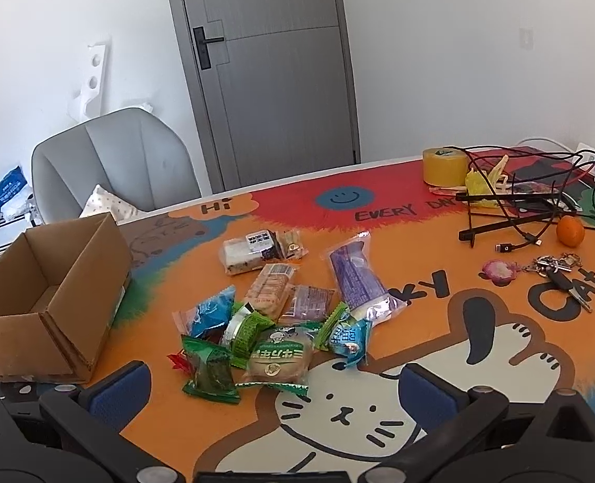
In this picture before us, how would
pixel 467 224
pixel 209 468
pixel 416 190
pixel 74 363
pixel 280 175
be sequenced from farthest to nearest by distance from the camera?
pixel 280 175 → pixel 416 190 → pixel 467 224 → pixel 74 363 → pixel 209 468

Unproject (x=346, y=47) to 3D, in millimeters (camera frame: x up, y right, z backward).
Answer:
(1059, 279, -1924)

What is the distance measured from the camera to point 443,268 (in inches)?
16.99

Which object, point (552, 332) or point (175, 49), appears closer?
point (552, 332)

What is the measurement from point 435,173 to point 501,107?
521mm

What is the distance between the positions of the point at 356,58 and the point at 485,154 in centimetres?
138.3

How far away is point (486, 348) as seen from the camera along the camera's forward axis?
0.32 meters

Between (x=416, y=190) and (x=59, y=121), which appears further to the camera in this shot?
(x=59, y=121)

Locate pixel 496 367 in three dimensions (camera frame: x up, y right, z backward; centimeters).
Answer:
(-10.7, 17.7, -29.8)

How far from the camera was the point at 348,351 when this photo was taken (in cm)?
32.5

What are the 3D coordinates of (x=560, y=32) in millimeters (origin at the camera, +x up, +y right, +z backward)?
(469, 581, -613)

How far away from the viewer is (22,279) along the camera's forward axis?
1.407 ft

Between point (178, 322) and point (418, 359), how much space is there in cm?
24.2

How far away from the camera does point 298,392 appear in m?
0.29

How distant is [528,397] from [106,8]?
2.16m

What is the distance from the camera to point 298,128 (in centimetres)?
209.2

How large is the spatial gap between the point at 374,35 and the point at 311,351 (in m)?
1.66

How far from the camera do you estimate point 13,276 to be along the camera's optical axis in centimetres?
41.1

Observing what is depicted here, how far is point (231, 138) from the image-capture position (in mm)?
2029

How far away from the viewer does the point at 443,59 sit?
3.693 feet

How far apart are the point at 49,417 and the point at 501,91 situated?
3.697 feet

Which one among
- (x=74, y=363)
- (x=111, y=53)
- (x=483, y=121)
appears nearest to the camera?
(x=74, y=363)

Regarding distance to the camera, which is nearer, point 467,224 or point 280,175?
point 467,224
